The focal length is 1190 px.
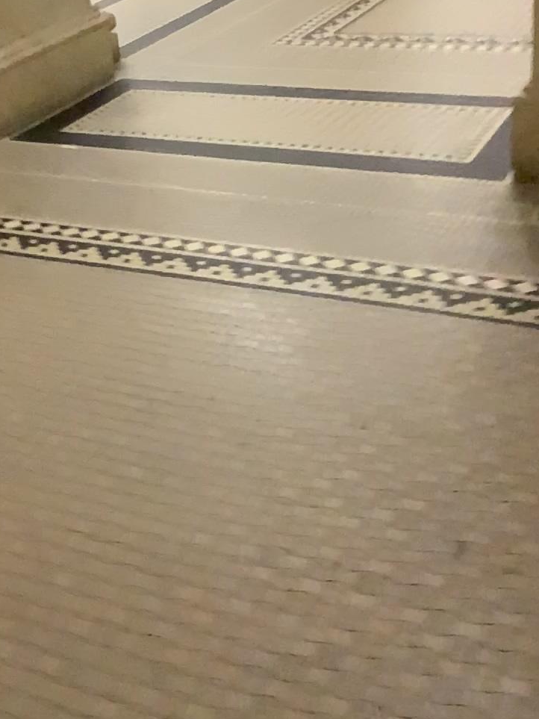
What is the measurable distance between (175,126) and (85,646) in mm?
2324

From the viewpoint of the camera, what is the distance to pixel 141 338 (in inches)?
98.8

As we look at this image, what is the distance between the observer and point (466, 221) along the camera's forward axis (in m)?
2.89

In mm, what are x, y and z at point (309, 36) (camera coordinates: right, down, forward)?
(158, -1248, 4535)

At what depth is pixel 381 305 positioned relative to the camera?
2.54 meters

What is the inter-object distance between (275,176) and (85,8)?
1341mm

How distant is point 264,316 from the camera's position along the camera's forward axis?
8.36ft

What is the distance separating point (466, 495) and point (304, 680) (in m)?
0.47

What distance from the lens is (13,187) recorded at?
337 cm

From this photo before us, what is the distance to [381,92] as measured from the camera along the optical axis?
3878 millimetres

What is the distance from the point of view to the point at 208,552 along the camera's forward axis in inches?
74.0

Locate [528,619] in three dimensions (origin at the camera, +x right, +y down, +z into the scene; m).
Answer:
(0.35, 0.35, 1.71)

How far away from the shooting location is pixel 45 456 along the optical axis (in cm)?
215

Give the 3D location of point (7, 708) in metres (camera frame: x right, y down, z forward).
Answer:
(-0.35, 0.46, 1.62)

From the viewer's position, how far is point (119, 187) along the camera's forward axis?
3295 mm
